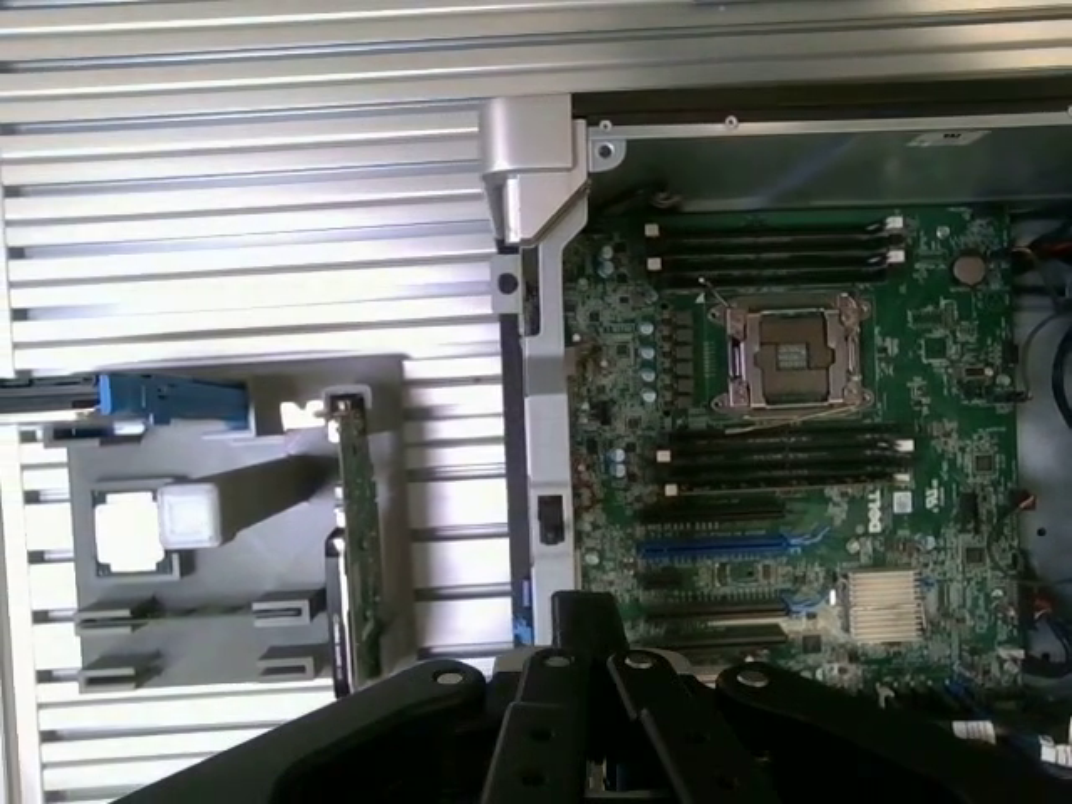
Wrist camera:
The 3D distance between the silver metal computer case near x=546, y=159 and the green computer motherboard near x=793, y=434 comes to 24.3 centimeters.
